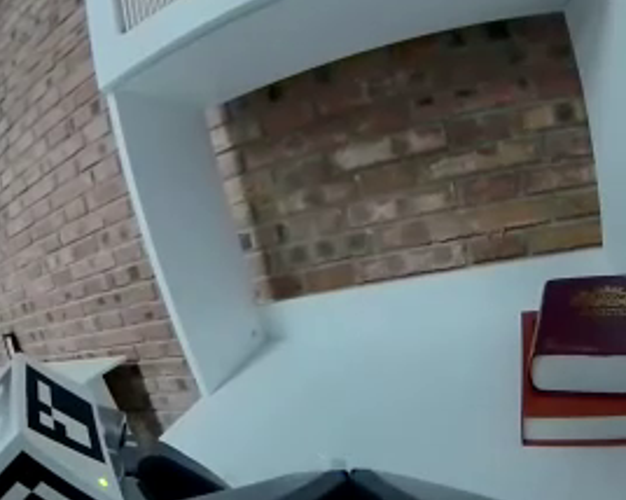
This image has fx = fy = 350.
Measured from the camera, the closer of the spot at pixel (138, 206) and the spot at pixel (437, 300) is the spot at pixel (138, 206).
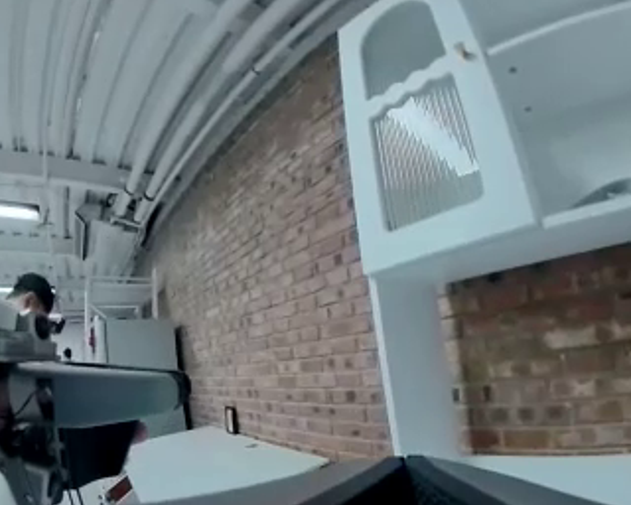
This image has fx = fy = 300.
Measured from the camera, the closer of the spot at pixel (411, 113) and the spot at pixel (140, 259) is the spot at pixel (411, 113).
